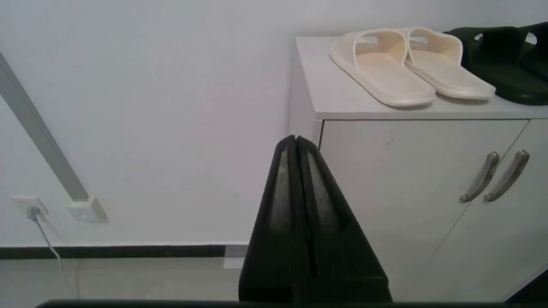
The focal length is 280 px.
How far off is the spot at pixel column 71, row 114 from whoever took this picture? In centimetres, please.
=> 65.1 cm
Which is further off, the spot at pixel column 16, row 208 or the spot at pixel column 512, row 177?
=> the spot at pixel column 16, row 208
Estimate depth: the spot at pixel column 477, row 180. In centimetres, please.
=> 41.5 cm
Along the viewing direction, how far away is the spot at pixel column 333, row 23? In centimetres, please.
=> 56.1 cm
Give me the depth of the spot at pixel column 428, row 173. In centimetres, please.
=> 40.2 cm
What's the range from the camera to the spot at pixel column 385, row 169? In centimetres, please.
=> 39.2 cm
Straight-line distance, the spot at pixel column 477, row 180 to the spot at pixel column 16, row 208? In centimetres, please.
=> 118.1 cm
